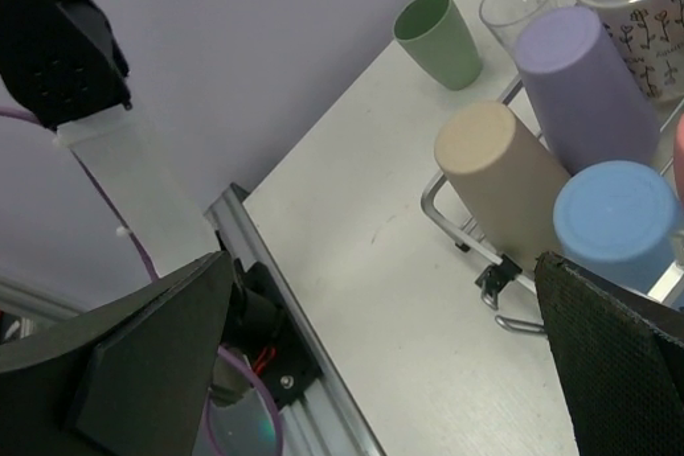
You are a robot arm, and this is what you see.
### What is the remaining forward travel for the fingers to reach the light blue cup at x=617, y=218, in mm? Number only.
72

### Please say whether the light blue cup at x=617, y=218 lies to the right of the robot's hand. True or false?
True

